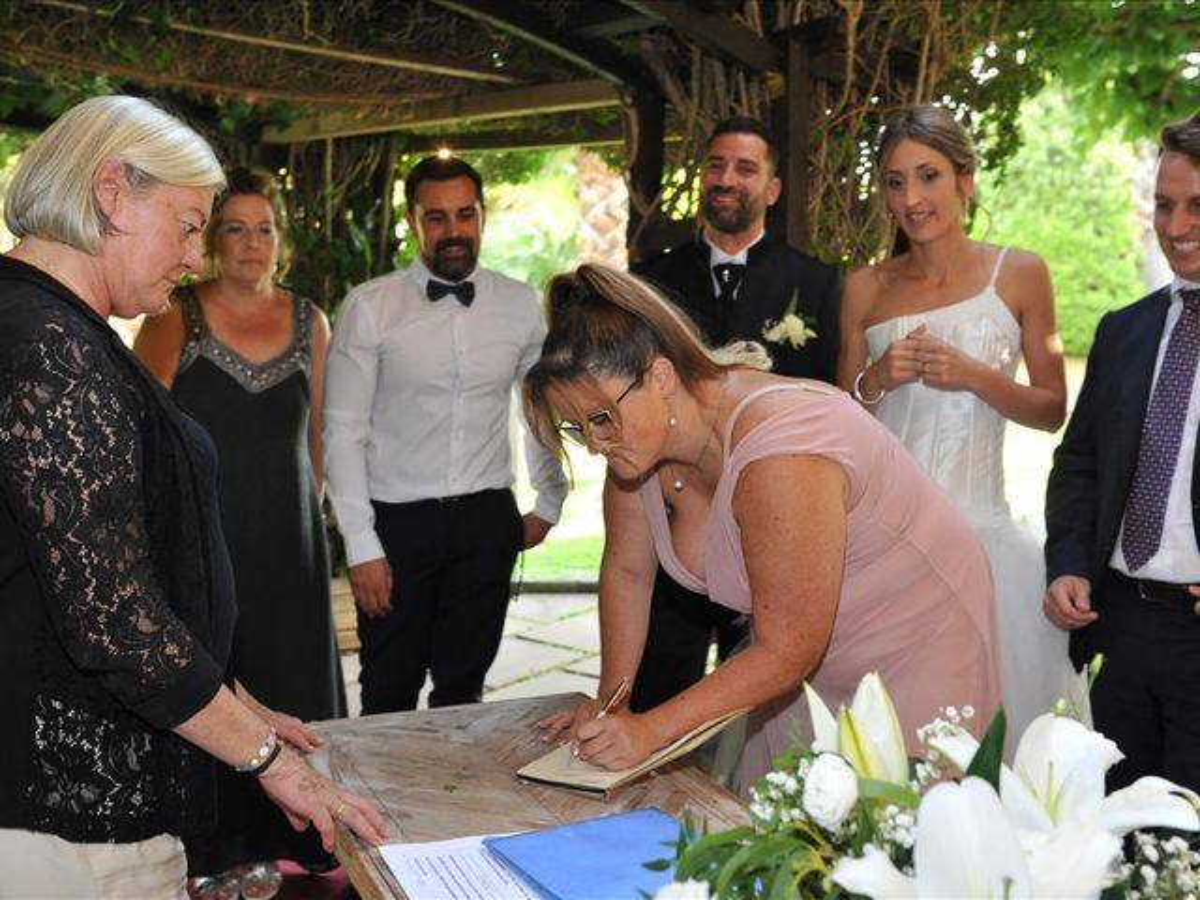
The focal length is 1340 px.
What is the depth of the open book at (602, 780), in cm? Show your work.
Edges: (518, 769), (722, 730)
Physical span ≈ 30.8 cm
Apparent span = sqrt((722 - 518)^2 + (769 - 730)^2) = 208 px
Depth = focal length * physical span / apparent span = 1340 * 30.8 / 208 = 198.4 cm
